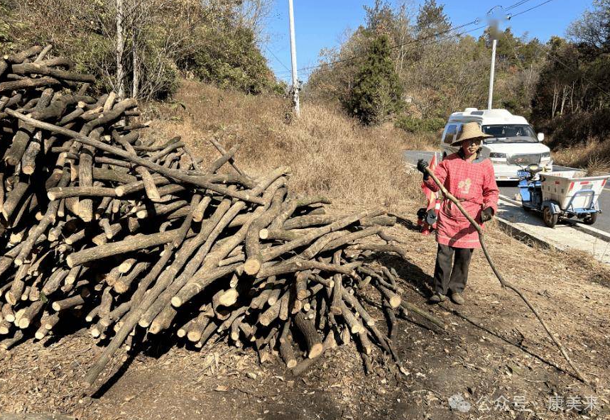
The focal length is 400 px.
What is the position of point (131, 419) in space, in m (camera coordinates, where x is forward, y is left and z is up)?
(2.62, 1.14, -1.38)

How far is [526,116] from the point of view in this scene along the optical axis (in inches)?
1274

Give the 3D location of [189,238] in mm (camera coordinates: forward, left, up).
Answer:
(3032, 876, -219)

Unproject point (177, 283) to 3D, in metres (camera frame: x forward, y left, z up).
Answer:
(2.62, 0.84, -0.48)

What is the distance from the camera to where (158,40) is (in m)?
13.9

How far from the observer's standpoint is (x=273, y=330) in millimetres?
3112

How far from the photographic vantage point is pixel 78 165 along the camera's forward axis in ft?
9.98

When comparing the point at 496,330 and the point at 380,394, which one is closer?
the point at 380,394

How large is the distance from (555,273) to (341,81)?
99.6ft

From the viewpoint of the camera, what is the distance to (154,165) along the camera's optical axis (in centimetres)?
292

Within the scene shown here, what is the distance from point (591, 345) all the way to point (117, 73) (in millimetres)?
13164

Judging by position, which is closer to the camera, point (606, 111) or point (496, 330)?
point (496, 330)

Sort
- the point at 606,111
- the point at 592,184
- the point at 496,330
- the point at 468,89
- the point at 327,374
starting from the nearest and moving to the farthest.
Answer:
1. the point at 327,374
2. the point at 496,330
3. the point at 592,184
4. the point at 606,111
5. the point at 468,89

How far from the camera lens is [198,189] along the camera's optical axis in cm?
319

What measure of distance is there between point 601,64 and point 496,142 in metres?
17.6

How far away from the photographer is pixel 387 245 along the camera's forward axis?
3.76 metres

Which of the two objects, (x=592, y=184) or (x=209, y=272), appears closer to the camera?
(x=209, y=272)

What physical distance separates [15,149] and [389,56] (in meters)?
30.8

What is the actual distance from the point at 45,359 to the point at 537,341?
420cm

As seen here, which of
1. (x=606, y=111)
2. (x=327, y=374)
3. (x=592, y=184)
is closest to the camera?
(x=327, y=374)

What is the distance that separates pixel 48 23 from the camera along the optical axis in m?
12.2

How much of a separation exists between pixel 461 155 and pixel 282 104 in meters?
14.9

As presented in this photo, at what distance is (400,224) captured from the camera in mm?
7466
